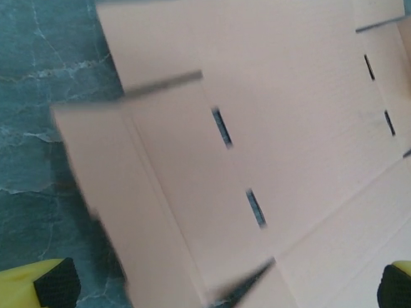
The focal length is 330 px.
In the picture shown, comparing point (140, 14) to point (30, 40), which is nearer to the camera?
point (30, 40)

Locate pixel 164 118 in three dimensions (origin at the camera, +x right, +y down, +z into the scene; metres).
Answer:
(-0.019, -0.016, 0.152)

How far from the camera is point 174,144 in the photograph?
152 millimetres

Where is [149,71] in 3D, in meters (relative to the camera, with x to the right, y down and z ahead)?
(-0.026, -0.038, 0.153)

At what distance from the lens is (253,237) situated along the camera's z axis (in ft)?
0.535

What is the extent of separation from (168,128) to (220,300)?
83 mm

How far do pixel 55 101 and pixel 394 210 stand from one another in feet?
0.724

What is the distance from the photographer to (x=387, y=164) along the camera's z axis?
0.227 metres

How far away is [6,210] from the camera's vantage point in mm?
119

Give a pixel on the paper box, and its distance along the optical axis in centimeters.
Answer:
(279,112), 18.5 centimeters

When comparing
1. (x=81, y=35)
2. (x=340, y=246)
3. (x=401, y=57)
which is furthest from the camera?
(x=401, y=57)

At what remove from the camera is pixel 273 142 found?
179mm

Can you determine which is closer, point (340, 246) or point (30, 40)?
point (30, 40)

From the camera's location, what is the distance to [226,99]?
0.170m

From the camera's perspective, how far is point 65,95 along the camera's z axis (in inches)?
5.34

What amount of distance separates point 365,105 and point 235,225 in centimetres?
13.6

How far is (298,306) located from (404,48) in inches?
8.86

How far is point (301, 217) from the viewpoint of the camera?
0.181 meters
